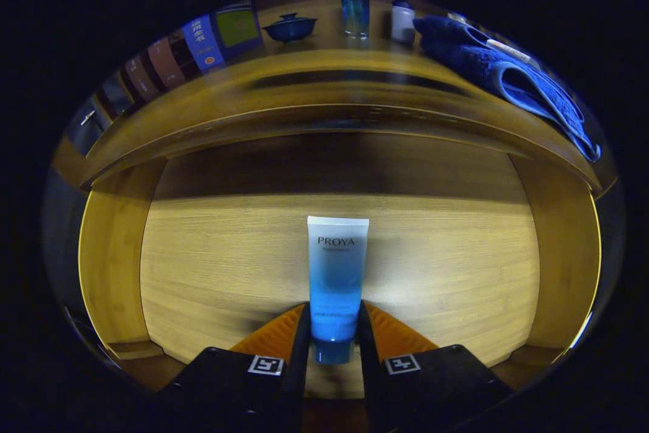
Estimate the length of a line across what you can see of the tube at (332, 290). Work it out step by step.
Physical size ~ 3.4 cm
Edge pixels: (309, 289), (361, 292)
Size in the image = sqrt((361 - 309)**2 + (292 - 289)**2) = 52 px
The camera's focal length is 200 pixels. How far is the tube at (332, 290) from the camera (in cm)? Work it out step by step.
Distance = focal length * physical size / size in the image = 200 * 3.4 / 52 = 13.1 cm
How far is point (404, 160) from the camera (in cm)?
16.3
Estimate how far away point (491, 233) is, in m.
0.14
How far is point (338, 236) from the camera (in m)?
0.12
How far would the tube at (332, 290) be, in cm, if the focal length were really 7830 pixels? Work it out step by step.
Distance = focal length * physical size / size in the image = 7830 * 3.4 / 52 = 512.0 cm
